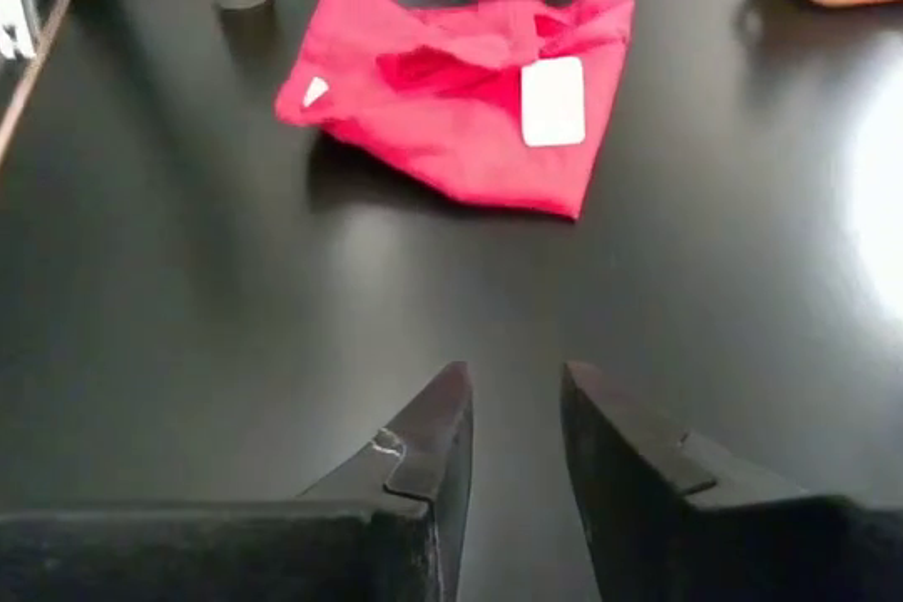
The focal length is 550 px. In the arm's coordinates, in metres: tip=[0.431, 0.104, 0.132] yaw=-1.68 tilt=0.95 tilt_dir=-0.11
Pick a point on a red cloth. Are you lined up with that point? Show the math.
Red cloth: at (417, 66)
Going straight down, the gripper lands at: (501, 526)
Gap right in the picture ~ -0.044 m
Gap up in the picture ~ 0.233 m
Picture right, in the arm's axes = (cos(yaw), sin(yaw)) = (cos(-1.68), sin(-1.68)) = (-0.109, -0.994)
Picture up, in the arm's axes = (-sin(yaw), cos(yaw)) = (0.994, -0.109)
Move = gap right * picture right + gap up * picture up = -0.044 * (-0.109, -0.994) + 0.233 * (0.994, -0.109) = (0.236, 0.018) m
New position = tip + move = (0.431, 0.104) + (0.236, 0.018) = (0.667, 0.122) m
Distance to move = sqrt(0.236**2 + 0.018**2) = 0.237 m
Lined up (within 0.02 m)? 0.237 >= 0.02, so no
